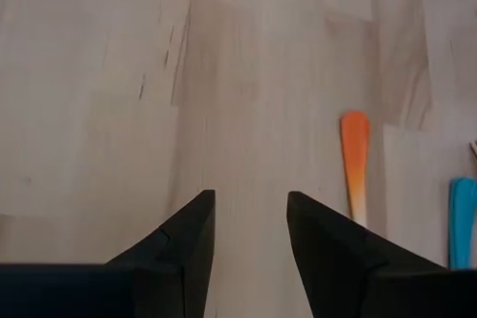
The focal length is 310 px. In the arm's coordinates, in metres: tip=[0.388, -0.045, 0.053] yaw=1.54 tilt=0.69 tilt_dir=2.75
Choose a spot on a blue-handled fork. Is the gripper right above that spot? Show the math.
Blue-handled fork: pixel (465, 213)
Where the gripper would land: (215, 221)
Gap right in the image ≈ 0.184 m
Gap up in the image ≈ 0.009 m
Image right, in the arm's axes = (cos(yaw), sin(yaw)) = (cos(1.54), sin(1.54)) = (0.031, 1.000)
Image up, in the arm's axes = (-sin(yaw), cos(yaw)) = (-1.000, 0.031)
Move = gap right × image right + gap up × image up = 0.184 × (0.031, 1.000) + 0.009 × (-1.000, 0.031) = (-0.003, 0.184) m
New position = tip + move = (0.388, -0.045) + (-0.003, 0.184) = (0.385, 0.139) m
Length of the move = √((-0.003)² + 0.184²) = 0.184 m
Lined up (within 0.02 m)? 0.184 ≥ 0.02, so no
